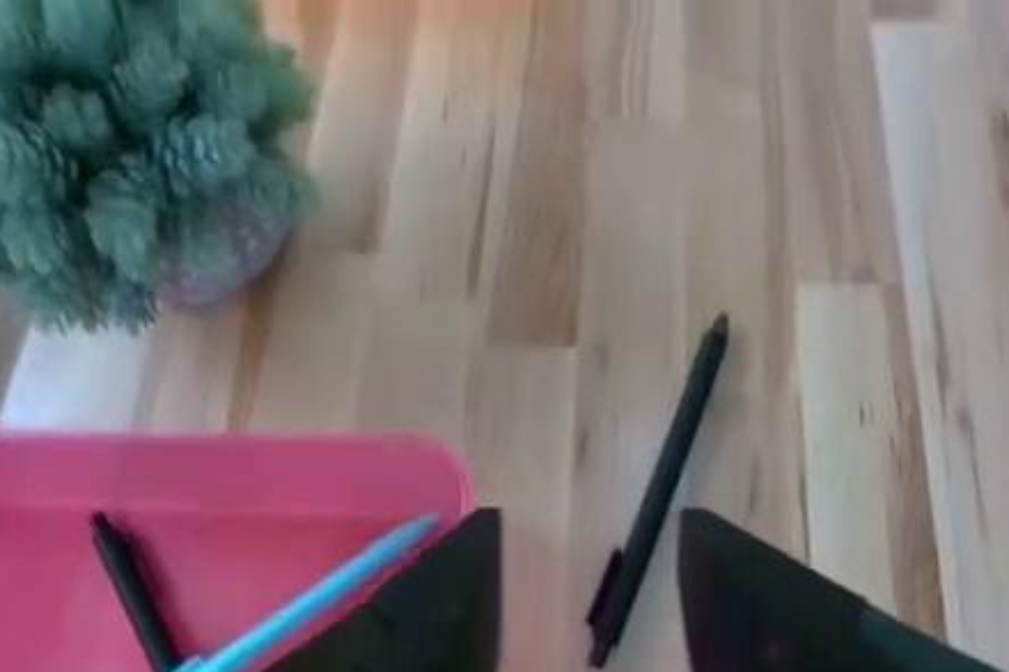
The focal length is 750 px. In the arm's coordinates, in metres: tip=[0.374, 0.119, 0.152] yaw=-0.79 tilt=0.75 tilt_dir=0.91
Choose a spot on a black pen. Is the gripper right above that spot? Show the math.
Black pen: at (624, 574)
Where the gripper would land: (620, 651)
Gap right in the picture ≈ 0.003 m
Gap up in the picture ≈ 0.027 m
Picture right, in the arm's axes = (cos(yaw), sin(yaw)) = (cos(-0.79), sin(-0.79)) = (0.704, -0.710)
Picture up, in the arm's axes = (-sin(yaw), cos(yaw)) = (0.710, 0.704)
Move = gap right × picture right + gap up × picture up = 0.003 × (0.704, -0.710) + 0.027 × (0.710, 0.704) = (0.021, 0.017) m
New position = tip + move = (0.374, 0.119) + (0.021, 0.017) = (0.395, 0.136) m
Distance to move = √(0.021² + 0.017²) = 0.027 m
Lined up (within 0.02 m)? 0.027 ≥ 0.02, so no
